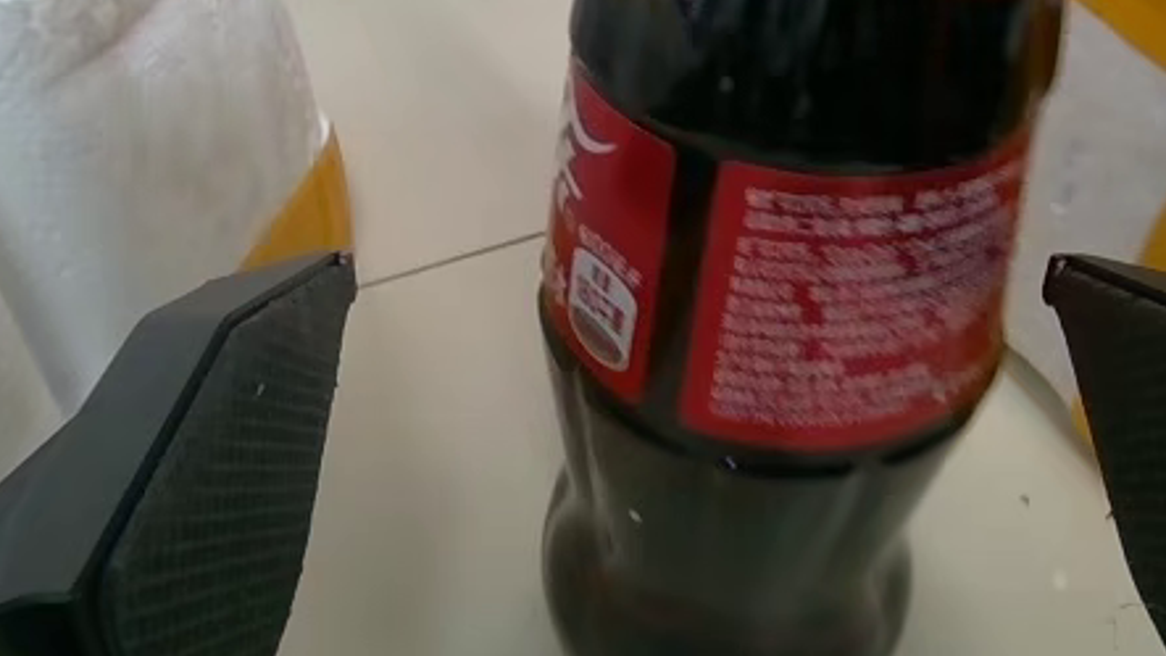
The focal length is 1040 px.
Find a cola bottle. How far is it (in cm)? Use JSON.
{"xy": [814, 11], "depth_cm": 8.5}
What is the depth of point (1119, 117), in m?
0.161
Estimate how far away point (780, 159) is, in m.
0.090
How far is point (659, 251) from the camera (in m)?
0.099
